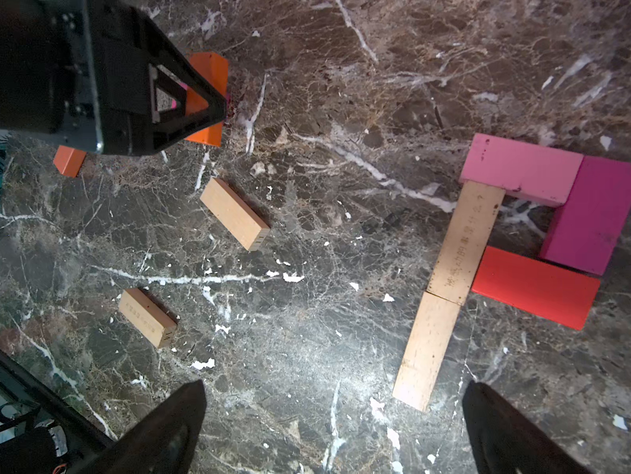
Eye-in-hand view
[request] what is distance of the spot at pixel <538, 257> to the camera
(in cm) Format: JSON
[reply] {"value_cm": 16.1}
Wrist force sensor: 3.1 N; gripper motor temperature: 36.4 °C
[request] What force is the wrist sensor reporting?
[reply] The wrist force sensor is reporting 3.1 N.
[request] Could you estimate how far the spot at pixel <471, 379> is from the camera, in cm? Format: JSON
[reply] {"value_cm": 17.8}
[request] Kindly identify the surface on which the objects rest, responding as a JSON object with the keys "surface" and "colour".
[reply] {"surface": "marble-patterned stone-like surface", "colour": "dark brown and grey"}
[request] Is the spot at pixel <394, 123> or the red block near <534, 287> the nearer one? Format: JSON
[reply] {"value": "red block near <534, 287>"}
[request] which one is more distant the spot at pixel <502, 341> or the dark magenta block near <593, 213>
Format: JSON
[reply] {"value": "spot at pixel <502, 341>"}
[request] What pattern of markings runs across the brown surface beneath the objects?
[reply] Irregular white, marble-like veins
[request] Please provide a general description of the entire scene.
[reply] Several coloured and plain wooden blocks lie on a dark stone-like surface, viewed from above. On the right, five of them are arranged in a shape resembling the letter P, while others are scattered on the left. A black mechanical part is visible at the upper left, and dark gripper fingers appear along the bottom edge.
